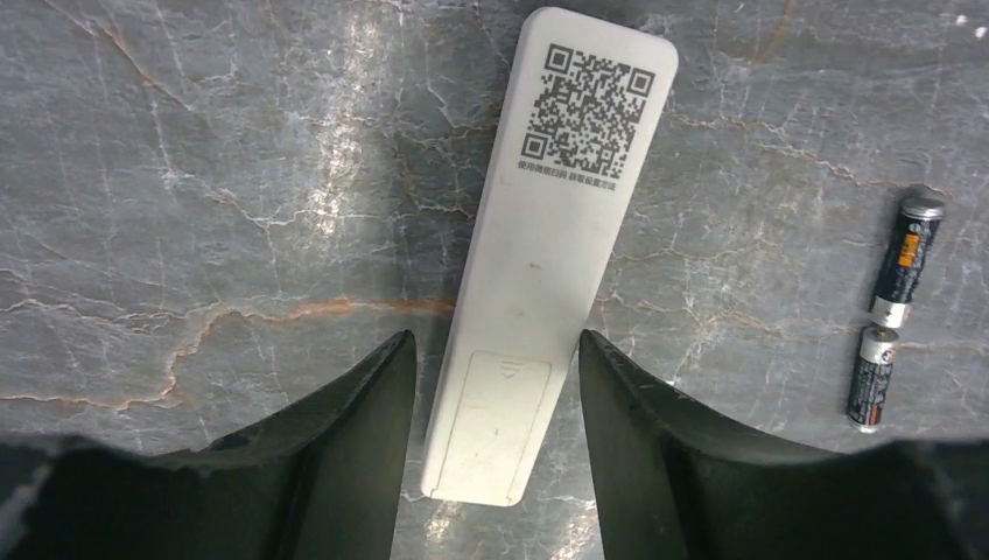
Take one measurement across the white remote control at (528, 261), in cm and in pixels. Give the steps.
Physical span ≈ 3.6 cm
Edges: (471, 245), (600, 283)
Span in pixels = √((600 - 471)² + (283 - 245)²) = 134 px
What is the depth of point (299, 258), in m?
0.149
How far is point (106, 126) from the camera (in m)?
0.129
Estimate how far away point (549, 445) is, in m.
0.188
